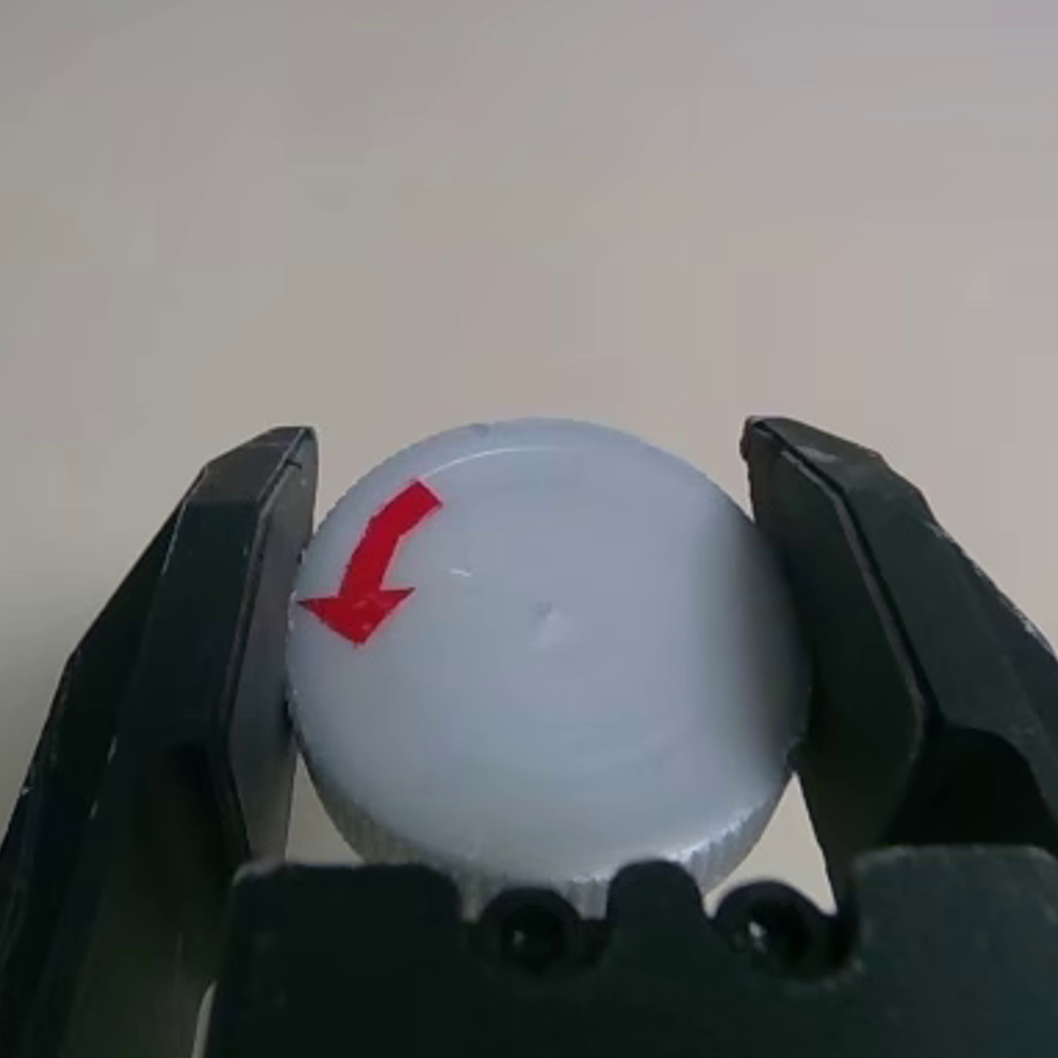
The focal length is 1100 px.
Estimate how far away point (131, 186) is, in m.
0.39
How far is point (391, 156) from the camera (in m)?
0.40
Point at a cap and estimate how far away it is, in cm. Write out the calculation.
Location: (574, 704)
Endpoints: (289, 667), (801, 667)
Apparent size = 801 - 289 = 512 px
Actual size ≈ 4.8 cm
Depth = focal length × actual size / apparent size = 1100 × 4.8 / 512 = 10.3 cm
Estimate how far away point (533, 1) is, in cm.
47.1
